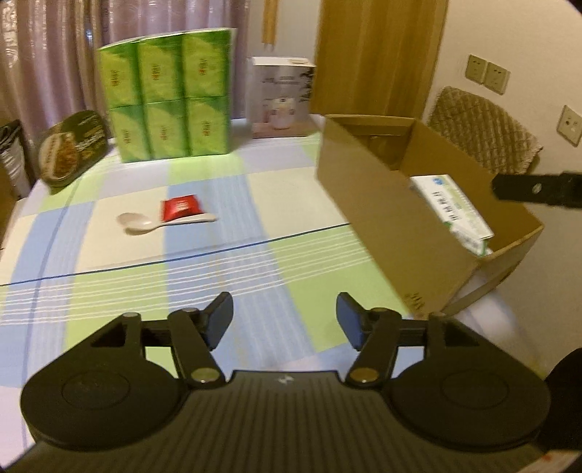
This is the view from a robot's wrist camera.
[INFO] the point at (126, 278) vs the point at (55, 202) closest: The point at (126, 278).
[INFO] farther of the point at (350, 40) and the point at (170, 113): The point at (350, 40).
[INFO] farther of the point at (172, 181) and the point at (490, 77): The point at (490, 77).
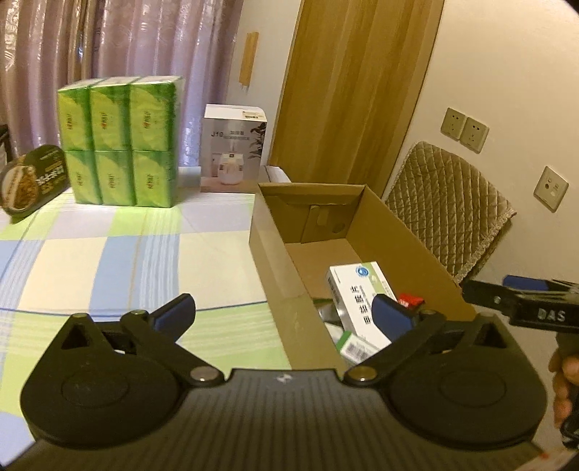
[INFO] the point at (482, 172) vs the point at (146, 132) closest: The point at (146, 132).
[INFO] farther of the point at (506, 232) and the point at (117, 169): The point at (506, 232).
[INFO] farther of the point at (253, 91) and the point at (131, 121): The point at (253, 91).
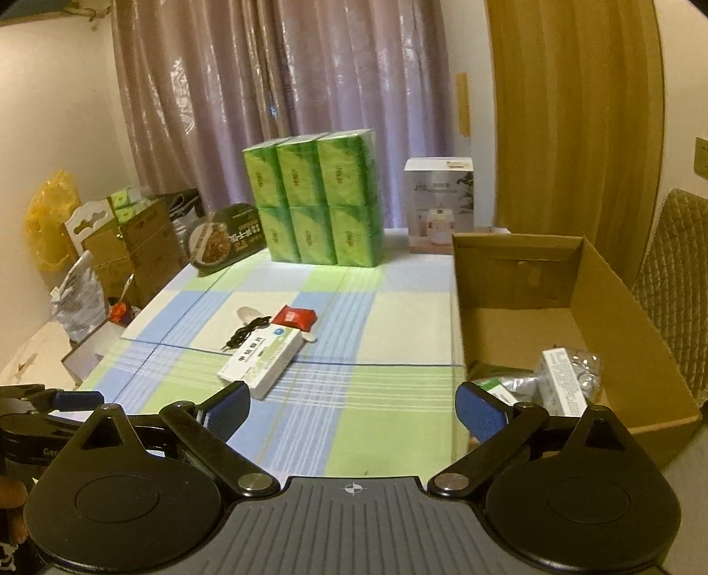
[INFO] the point at (306, 208) vs the point at (252, 251) closest: The point at (306, 208).
[INFO] farther of the point at (393, 350) and the point at (156, 167): The point at (156, 167).
[INFO] farther of the point at (278, 64) and the point at (420, 474): The point at (278, 64).
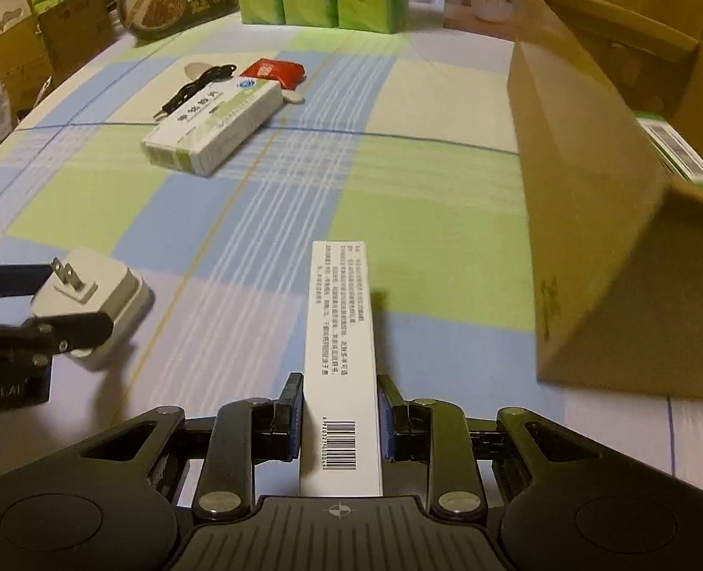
[INFO] the point at (89, 2) vs the point at (4, 453) closest: The point at (4, 453).
[INFO] farther of the point at (620, 371) and the point at (368, 159): The point at (368, 159).
[INFO] farther of the point at (412, 199) and the point at (508, 358): The point at (412, 199).
